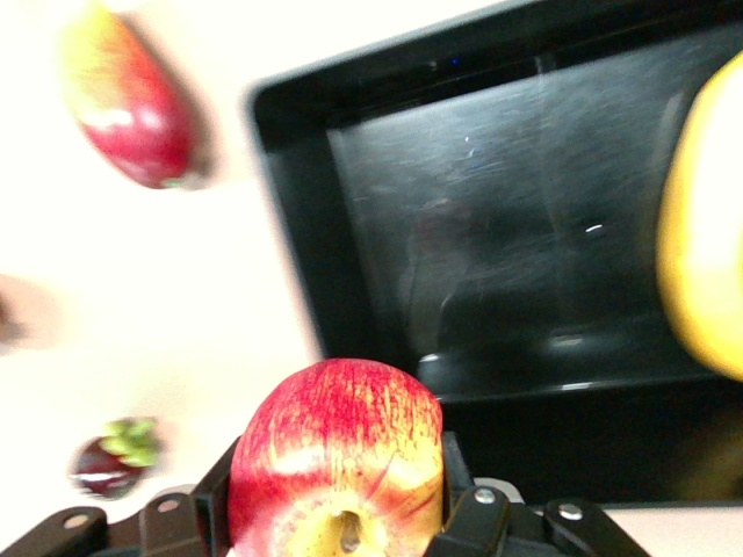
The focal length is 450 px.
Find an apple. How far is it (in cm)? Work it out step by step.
Pixel: (337, 458)
Opposite edges: (233, 457), (442, 457)
Size in the image = 442 − 233 = 209 px
Physical size ≈ 6.1 cm
Depth = focal length × physical size ÷ size in the image = 450 × 6.1 ÷ 209 = 13.1 cm
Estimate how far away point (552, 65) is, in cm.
25.4
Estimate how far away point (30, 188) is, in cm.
35.6
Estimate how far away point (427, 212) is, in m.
0.296
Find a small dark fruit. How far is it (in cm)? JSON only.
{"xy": [113, 460], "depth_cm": 38.0}
